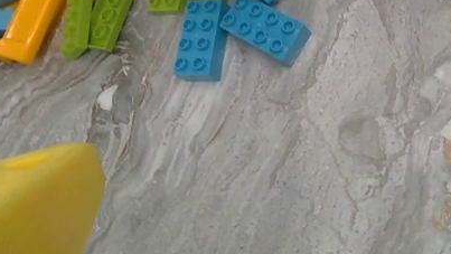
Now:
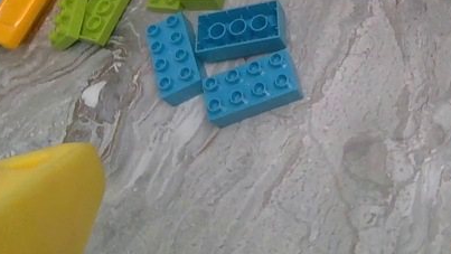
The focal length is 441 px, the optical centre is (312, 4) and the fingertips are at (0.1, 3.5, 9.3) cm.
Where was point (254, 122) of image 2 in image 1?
[256, 110]
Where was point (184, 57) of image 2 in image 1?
[186, 56]
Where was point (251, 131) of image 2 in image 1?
[253, 119]
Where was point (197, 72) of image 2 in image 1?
[199, 68]
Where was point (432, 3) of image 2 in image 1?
out of view
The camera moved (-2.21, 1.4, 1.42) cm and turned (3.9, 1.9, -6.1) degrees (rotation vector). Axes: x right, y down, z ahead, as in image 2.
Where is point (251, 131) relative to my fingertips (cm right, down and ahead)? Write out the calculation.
Same point in image 1: (253, 119)
Lens distortion: small
With the camera's turn undone = (253, 119) rotated by (-3.9, -1.9, 6.1) degrees = (223, 144)
Parallax in x = 223 - 251 = -28 px
Pixels from centre = 223 - 312 = -89 px
Depth = (focal length * move right - pixels from centre * move ahead) / parallax = (441 * (-2.21) - (-89) * 1.42) / (-28) = (-974.61 - (-126.38)) / (-28) = -848.23 / (-28) = 30.3 cm
Right of the camera = (x - centre x) * depth / focal length = (251 - 312) * 30.3 / 441 = -4.2 cm
Down from the camera = (y - centre y) * depth / focal length = (131 - 4) * 30.3 / 441 = 8.7 cm
From the fingertips = (right, down, depth) - fingertips = (-4.2, 8.7, 30.3) - (0.1, 3.5, 9.3) = (-4.3, 5.2, 21.0) cm
Would closing now pinch that exact spot? no
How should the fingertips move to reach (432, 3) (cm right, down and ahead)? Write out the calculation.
Same point in image 1: out of view, so can't triangulate
Estimated depth ≈ 31.8 cm
Right of the camera = (x - centre x) * depth / focal length = (432 - 312) * 31.8 / 441 = 8.7 cm
Down from the camera = (y - centre y) * depth / focal length = (3 - 4) * 31.8 / 441 = -0.1 cm
From the fingertips = (right, down, depth) - fingertips = (8.7, -0.1, 31.8) - (0.1, 3.5, 9.3) = (8.6, -3.6, 22.5) cm
Would closing now pinch that exact spot? no
